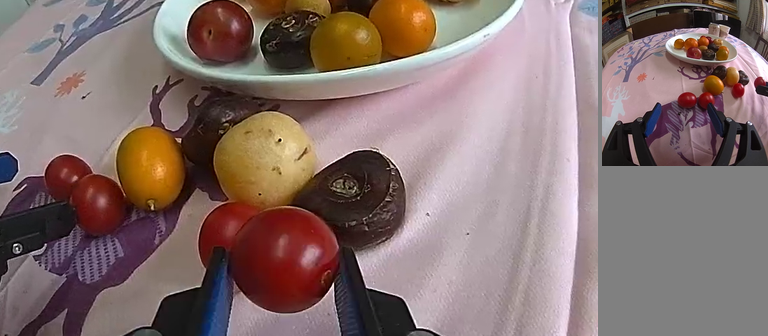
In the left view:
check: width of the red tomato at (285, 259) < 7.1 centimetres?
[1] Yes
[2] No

1

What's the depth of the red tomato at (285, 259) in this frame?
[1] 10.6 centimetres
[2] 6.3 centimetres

1

